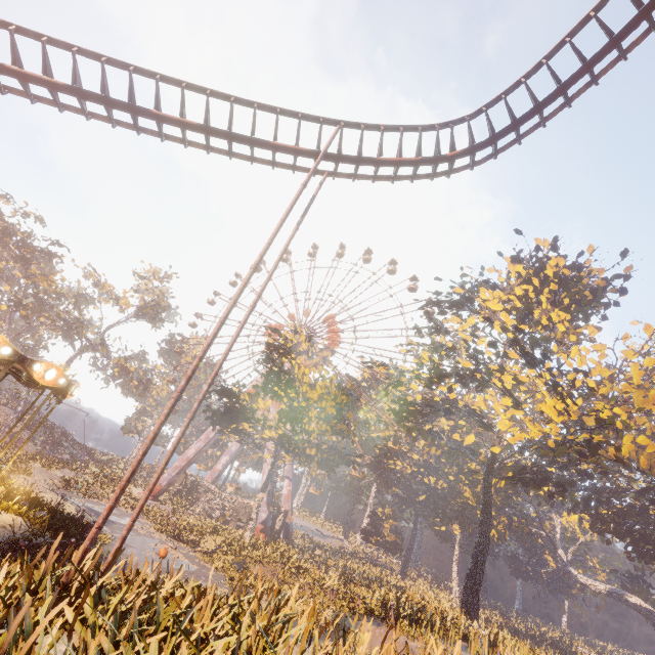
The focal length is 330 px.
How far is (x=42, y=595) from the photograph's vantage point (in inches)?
197

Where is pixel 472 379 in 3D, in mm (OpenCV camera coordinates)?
(10744, 3834, 24297)

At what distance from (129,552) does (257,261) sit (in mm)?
17338

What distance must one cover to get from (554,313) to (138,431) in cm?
8053

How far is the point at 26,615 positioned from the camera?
3541 mm

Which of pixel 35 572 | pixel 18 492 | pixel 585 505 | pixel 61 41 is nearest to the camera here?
pixel 35 572

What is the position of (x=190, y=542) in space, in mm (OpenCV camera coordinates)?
(-9947, 15685, 23844)

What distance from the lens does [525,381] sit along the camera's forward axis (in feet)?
68.8

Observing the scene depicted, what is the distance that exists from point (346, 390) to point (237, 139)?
75.2ft

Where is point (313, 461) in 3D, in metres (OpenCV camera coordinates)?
(-1.18, 11.41, 27.98)

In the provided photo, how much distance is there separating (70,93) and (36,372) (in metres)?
9.90

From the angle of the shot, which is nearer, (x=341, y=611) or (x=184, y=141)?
(x=184, y=141)

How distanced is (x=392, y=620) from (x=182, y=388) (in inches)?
572

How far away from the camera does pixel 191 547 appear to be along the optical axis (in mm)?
23344

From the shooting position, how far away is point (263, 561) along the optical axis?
22062 mm

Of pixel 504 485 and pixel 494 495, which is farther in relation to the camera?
pixel 494 495

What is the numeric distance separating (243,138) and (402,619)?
21.7m

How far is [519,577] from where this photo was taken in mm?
64562

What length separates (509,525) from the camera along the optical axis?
48406mm

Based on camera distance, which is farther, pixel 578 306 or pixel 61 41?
pixel 578 306

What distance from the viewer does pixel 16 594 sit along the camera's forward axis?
15.8 feet

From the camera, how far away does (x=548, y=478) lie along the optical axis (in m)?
30.3

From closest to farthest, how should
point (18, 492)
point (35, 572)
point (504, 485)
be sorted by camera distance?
point (35, 572) < point (18, 492) < point (504, 485)
